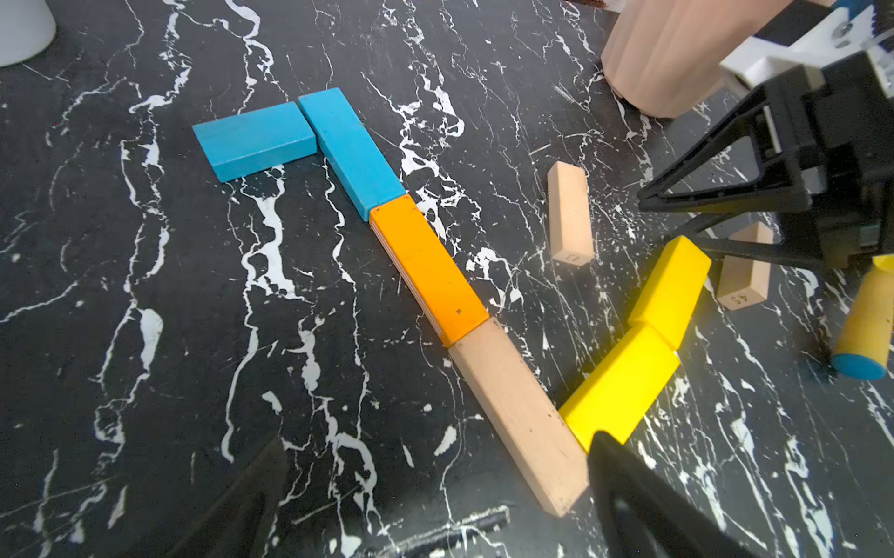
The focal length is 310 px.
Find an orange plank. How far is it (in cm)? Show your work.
Location: (429, 270)
Edges: (386, 203), (469, 333)
Span in the image = sqrt((469 - 386)^2 + (333 - 203)^2) = 154 px
True span ≈ 8.6 cm
Depth = focal length * true span / span in the image = 310 * 8.6 / 154 = 17.3 cm
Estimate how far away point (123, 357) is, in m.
0.140
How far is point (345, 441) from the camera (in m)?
0.149
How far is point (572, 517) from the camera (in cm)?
15.9
